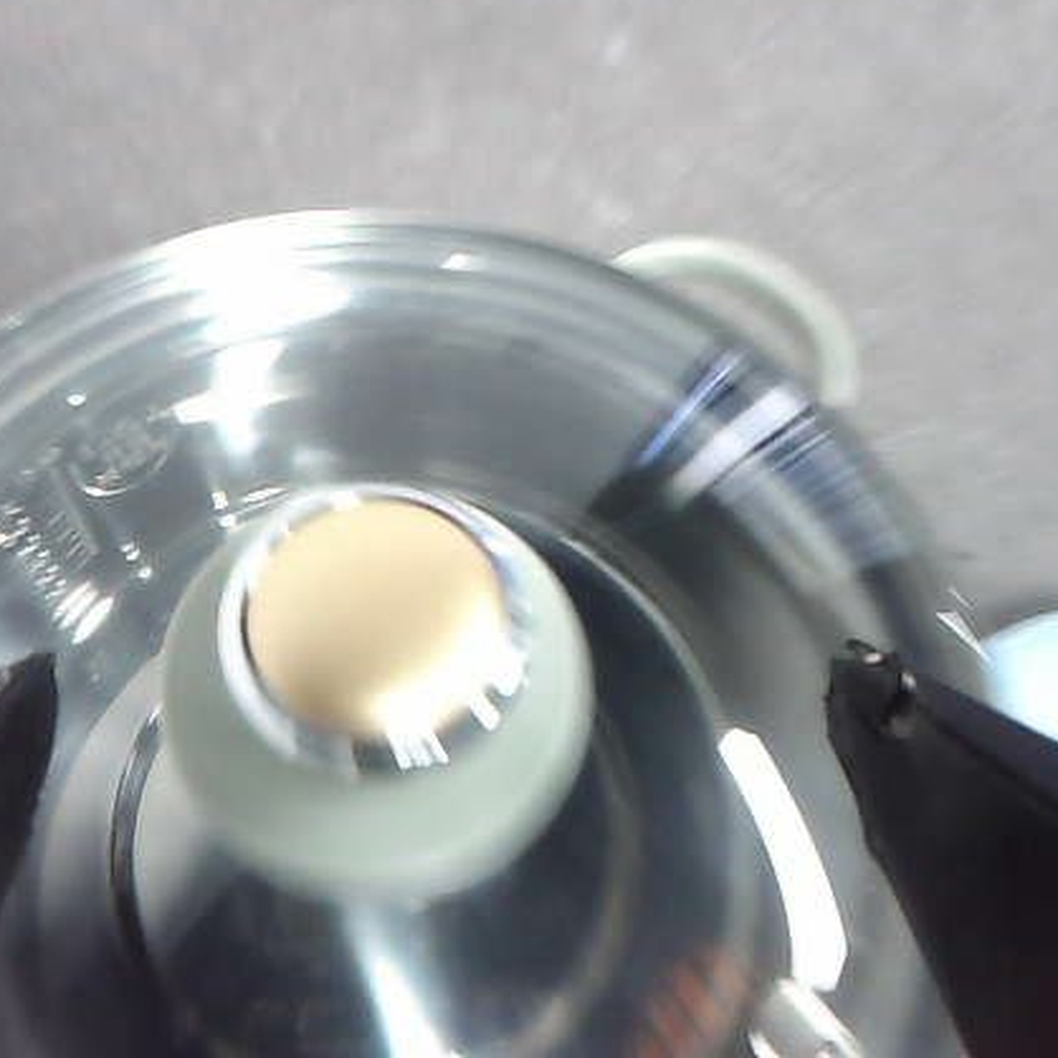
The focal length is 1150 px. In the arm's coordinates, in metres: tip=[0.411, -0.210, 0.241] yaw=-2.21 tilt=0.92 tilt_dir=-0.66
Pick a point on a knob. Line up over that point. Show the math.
Knob: at (375, 674)
Spot straight below the gripper: (441, 804)
Error right in the image ≈ -0.010 m
Error up in the image ≈ 0.014 m
Image right, in the arm's axes = (cos(yaw), sin(yaw)) = (cos(-2.21), sin(-2.21)) = (-0.597, -0.803)
Image up, in the arm's axes = (-sin(yaw), cos(yaw)) = (0.803, -0.597)
Move = error right · image right + error up · image up = -0.010 · (-0.597, -0.803) + 0.014 · (0.803, -0.597) = (0.017, 0.000) m
Target = tip + move = (0.411, -0.210) + (0.017, 0.000) = (0.428, -0.210) m
Length of the move = √(0.017² + 0.000²) = 0.017 m
Lined up before moving (within 0.02 m)? 0.017 < 0.02, so yes
